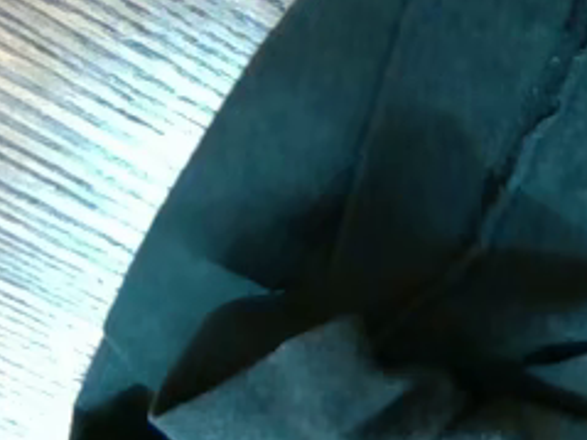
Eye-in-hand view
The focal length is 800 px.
Query: Find the depth of the spot at (1, 283).
[1] 34 centimetres
[2] 7 centimetres
[3] 16 centimetres
[4] 74 centimetres
Result: 3
Query: Pick the nearer of the spot at (219, 325) and the spot at (433, 97).
[1] the spot at (433, 97)
[2] the spot at (219, 325)
Result: 1
Query: Depth of the spot at (261, 205) from the viewer?
[1] 14 centimetres
[2] 7 centimetres
[3] 27 centimetres
Result: 1
Query: Please tell me the depth of the spot at (251, 212) as seen from the camera.
[1] 22 centimetres
[2] 14 centimetres
Result: 2
